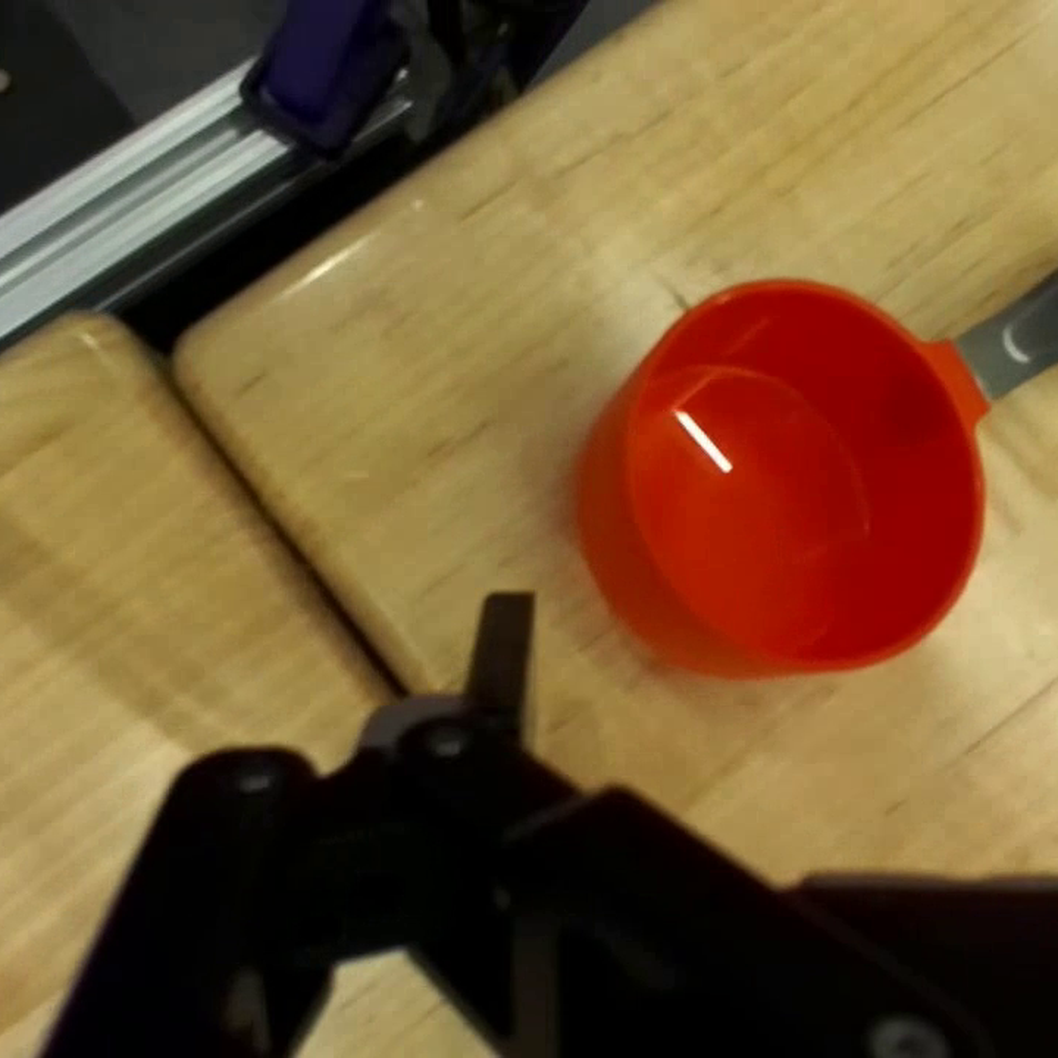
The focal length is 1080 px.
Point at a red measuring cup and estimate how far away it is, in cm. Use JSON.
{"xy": [779, 512], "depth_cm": 20.3}
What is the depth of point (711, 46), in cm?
21.1
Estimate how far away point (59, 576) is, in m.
0.189
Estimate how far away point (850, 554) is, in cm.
19.9
